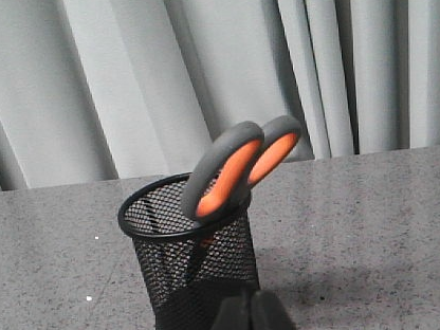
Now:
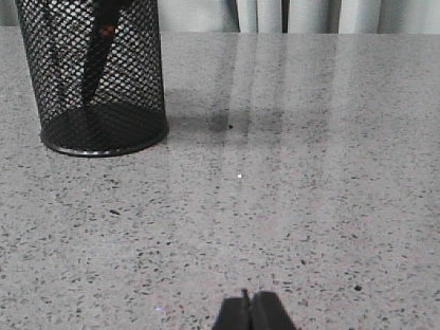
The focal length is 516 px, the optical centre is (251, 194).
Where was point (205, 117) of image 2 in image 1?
[297, 286]
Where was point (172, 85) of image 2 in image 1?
[261, 243]
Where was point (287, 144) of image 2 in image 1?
[379, 319]
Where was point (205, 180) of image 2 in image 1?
out of view
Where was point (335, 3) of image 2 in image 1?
[403, 118]
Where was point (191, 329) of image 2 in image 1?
out of view
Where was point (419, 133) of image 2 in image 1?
out of view
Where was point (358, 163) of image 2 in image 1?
out of view
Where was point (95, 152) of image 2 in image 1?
out of view
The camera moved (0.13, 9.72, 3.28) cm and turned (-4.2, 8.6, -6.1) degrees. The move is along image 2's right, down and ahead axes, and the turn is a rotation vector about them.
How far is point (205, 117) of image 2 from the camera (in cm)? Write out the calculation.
Match in image 1: (297, 286)
Lens distortion: small
Corrected for the turn = (297, 286) rotated by (4.2, -8.6, 6.1) degrees = (211, 248)
Shift in y = 248 - 117 = 131 px
Pixels from centre = 248 - 194 = 54 px
Depth = (focal length * move down - pixels from centre * move ahead) / shift = (516 * 9.72 - 54 * 3.28) / 131 = (5015.52 - 177.12) / 131 = 4838.4 / 131 = 36.9 cm
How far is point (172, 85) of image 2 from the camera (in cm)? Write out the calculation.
Match in image 1: (261, 243)
Lens distortion: small
Corrected for the turn = (261, 243) rotated by (4.2, -8.6, 6.1) degrees = (180, 202)
Shift in y = 202 - 85 = 117 px
Pixels from centre = 202 - 194 = 8 px
Depth = (focal length * move down - pixels from centre * move ahead) / shift = (516 * 9.72 - 8 * 3.28) / 117 = (5015.52 - 26.24) / 117 = 4989.28 / 117 = 42.6 cm
